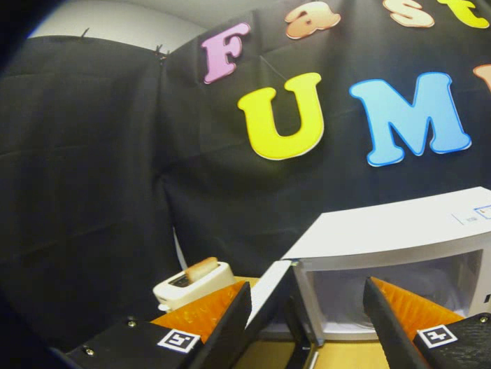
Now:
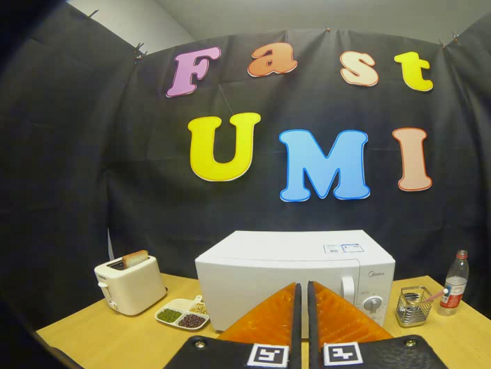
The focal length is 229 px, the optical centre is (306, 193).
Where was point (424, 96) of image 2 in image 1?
[486, 32]
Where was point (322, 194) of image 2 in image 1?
[417, 150]
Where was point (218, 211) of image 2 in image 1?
[295, 193]
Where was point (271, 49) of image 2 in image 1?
[304, 10]
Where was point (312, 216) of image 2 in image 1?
[408, 180]
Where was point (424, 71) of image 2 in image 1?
[472, 10]
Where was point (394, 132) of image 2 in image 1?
[475, 70]
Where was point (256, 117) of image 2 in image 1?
[315, 76]
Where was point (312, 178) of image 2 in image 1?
[402, 133]
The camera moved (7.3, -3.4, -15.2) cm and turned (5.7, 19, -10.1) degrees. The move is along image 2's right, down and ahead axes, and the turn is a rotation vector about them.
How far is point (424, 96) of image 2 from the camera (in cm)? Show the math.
In image 1: (486, 32)
Lens distortion: too large to triangulate
Estimated depth ≈ 87.3 cm
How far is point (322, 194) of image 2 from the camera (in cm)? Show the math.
In image 1: (417, 150)
Lens distortion: too large to triangulate
Estimated depth ≈ 83.8 cm
